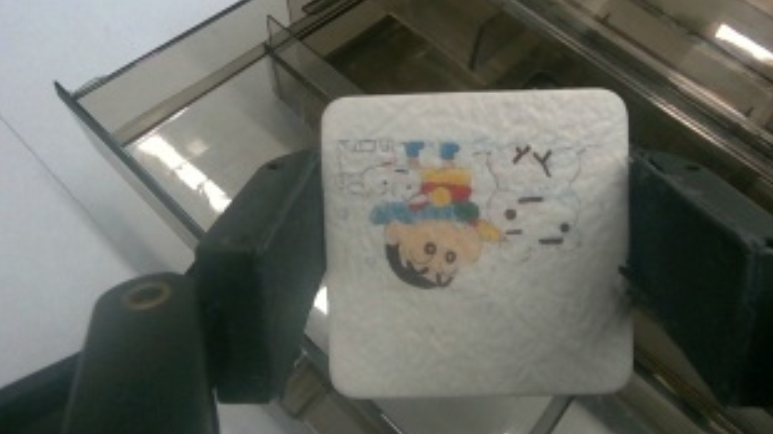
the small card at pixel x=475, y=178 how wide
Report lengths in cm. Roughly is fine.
roughly 5 centimetres

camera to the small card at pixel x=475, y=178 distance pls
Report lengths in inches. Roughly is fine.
roughly 3 inches

